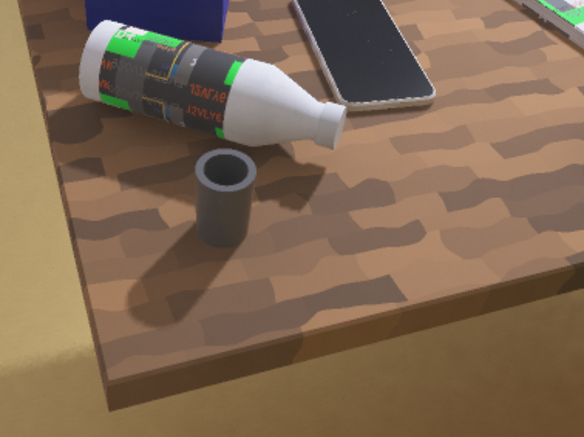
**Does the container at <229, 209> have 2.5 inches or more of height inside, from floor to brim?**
Nope

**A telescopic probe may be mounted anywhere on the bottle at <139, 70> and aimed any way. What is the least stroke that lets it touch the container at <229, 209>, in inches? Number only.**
1.7

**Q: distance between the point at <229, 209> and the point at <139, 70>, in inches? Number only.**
5.1

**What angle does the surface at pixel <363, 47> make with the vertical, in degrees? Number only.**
90

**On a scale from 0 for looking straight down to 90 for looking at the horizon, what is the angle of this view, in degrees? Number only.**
43

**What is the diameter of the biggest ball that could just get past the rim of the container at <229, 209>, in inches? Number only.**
1.0

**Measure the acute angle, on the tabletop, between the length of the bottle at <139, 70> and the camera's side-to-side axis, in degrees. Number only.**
18

